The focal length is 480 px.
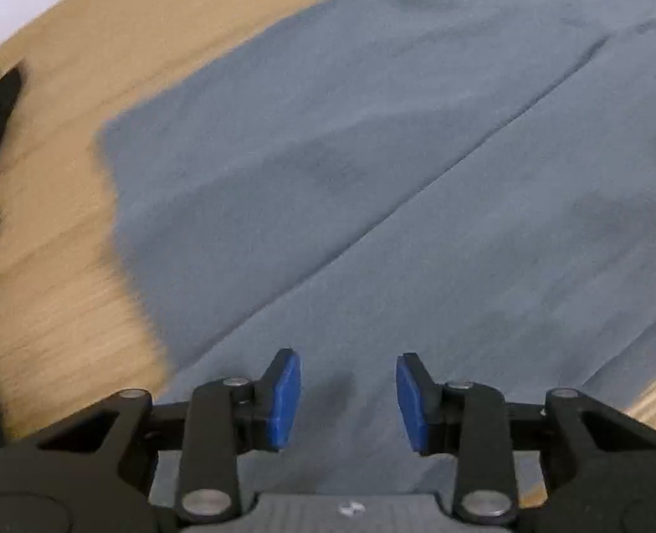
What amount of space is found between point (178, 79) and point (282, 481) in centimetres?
30.8

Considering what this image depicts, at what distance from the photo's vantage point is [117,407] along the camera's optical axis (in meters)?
0.088

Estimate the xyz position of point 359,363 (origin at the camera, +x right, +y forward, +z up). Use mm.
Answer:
(14, 212, -44)

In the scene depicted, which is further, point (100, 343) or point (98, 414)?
point (100, 343)

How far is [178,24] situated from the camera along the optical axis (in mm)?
403

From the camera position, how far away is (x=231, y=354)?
0.227m

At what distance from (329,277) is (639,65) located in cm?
23.9

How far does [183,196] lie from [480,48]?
0.718 ft

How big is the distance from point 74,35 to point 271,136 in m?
0.378

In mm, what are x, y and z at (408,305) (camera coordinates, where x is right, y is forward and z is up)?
(38, 223, -19)

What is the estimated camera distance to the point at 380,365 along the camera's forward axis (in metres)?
0.209

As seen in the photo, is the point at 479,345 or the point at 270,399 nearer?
the point at 270,399

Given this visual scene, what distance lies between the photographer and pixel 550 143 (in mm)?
243

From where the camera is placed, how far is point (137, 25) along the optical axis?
16.81 inches

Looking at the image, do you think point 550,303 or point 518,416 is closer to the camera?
point 518,416

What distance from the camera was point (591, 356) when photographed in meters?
0.183

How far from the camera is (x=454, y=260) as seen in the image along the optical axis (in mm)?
230

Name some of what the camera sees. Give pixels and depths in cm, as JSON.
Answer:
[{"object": "wooden table", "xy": [56, 304], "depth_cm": 28.3}, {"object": "grey T-shirt", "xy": [484, 126], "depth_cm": 26.4}]
